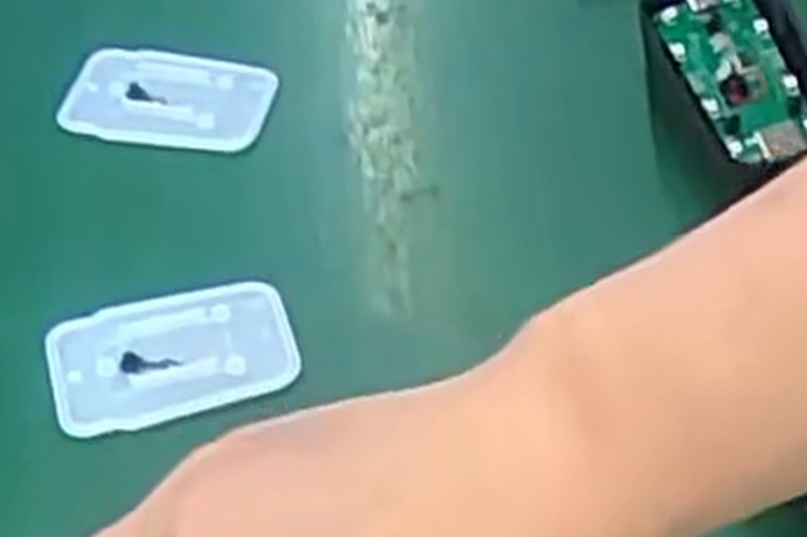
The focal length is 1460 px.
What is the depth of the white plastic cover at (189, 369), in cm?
42.1
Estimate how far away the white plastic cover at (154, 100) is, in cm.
49.7
